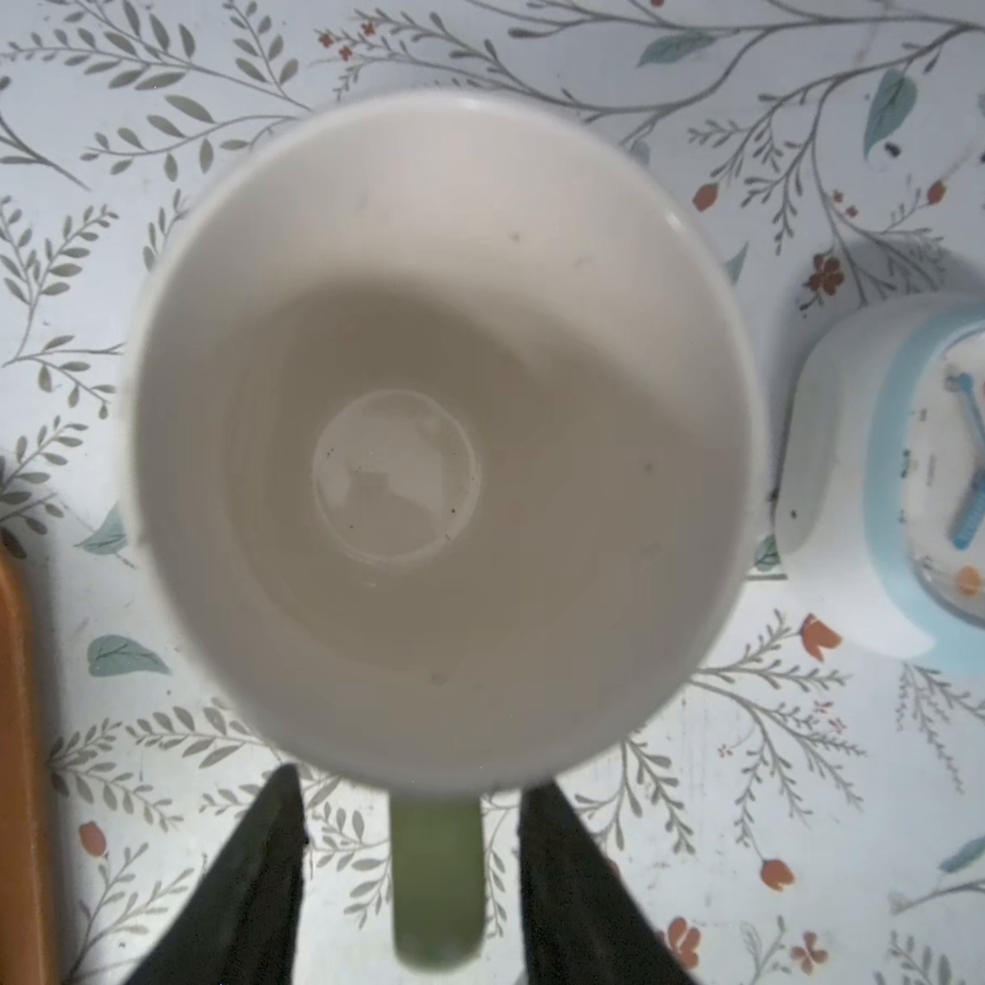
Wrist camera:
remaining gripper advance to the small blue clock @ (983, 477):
80 mm
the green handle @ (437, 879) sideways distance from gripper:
right by 4 mm
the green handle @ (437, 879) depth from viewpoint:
77 mm
